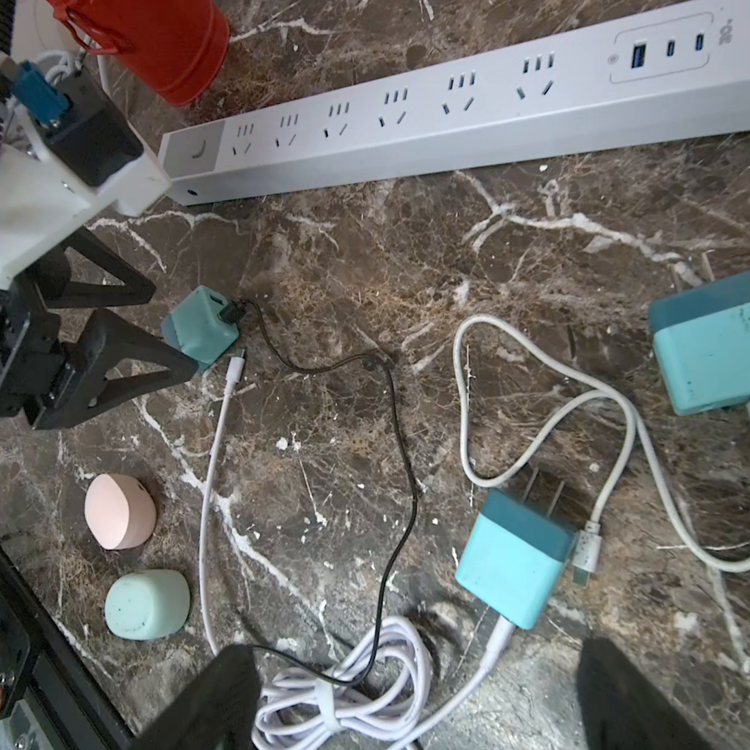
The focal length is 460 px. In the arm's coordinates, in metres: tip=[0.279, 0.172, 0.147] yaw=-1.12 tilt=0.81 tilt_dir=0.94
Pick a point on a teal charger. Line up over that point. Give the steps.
Teal charger: at (720, 347)
Going straight down, the gripper lands at: (534, 594)
Gap right in the image ~ 0.077 m
Gap up in the image ~ 0.090 m
Image right, in the arm's axes = (cos(yaw), sin(yaw)) = (cos(-1.12), sin(-1.12)) = (0.436, -0.900)
Image up, in the arm's axes = (-sin(yaw), cos(yaw)) = (0.900, 0.436)
Move = gap right * image right + gap up * image up = 0.077 * (0.436, -0.900) + 0.090 * (0.900, 0.436) = (0.115, -0.030) m
Target = tip + move = (0.279, 0.172) + (0.115, -0.030) = (0.394, 0.142) m
Distance to move = sqrt(0.115**2 + (-0.030)**2) = 0.119 m
Lined up before moving (within 0.02 m)? 0.119 >= 0.02, so no
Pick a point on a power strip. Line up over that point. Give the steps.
Power strip: at (693, 69)
Going straight down, the gripper lands at: (534, 594)
Gap right in the image ~ 0.081 m
Gap up in the image ~ 0.205 m
Image right, in the arm's axes = (cos(yaw), sin(yaw)) = (cos(-1.12), sin(-1.12)) = (0.436, -0.900)
Image up, in the arm's axes = (-sin(yaw), cos(yaw)) = (0.900, 0.436)
Move = gap right * image right + gap up * image up = 0.081 * (0.436, -0.900) + 0.205 * (0.900, 0.436) = (0.220, 0.016) m
Target = tip + move = (0.279, 0.172) + (0.220, 0.016) = (0.499, 0.188) m
Distance to move = sqrt(0.220**2 + 0.016**2) = 0.221 m
Lined up before moving (within 0.02 m)? 0.221 >= 0.02, so no
